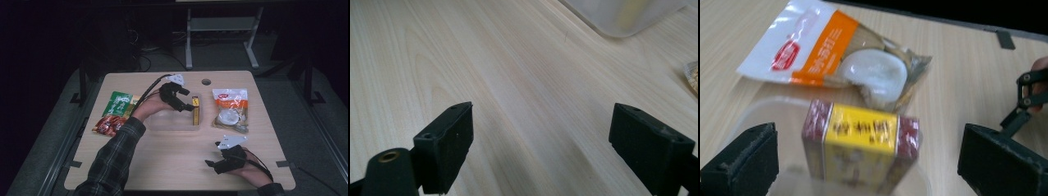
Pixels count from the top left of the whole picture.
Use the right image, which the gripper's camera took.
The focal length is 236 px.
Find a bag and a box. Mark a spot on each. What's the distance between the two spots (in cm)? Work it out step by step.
Bag: at (830, 40), depth ≈ 30.1 cm
Box: at (860, 146), depth ≈ 11.7 cm
Gap in the image plane ≈ 12.0 cm
Depth gap = 30.1 - 11.7 = 18.4 cm
Distance = √(gap in the image plane² + depth gap²) = √(12.0² + 18.4²) = 22.0 cm
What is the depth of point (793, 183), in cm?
19.0
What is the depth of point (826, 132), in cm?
12.0
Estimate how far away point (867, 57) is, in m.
0.30
